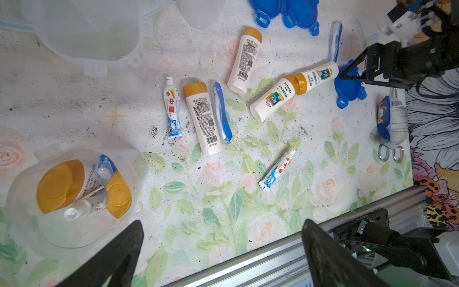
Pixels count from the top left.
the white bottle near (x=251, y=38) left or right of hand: right
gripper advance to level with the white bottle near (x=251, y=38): 0.292 metres
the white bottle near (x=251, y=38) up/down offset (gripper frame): up 0.110 metres
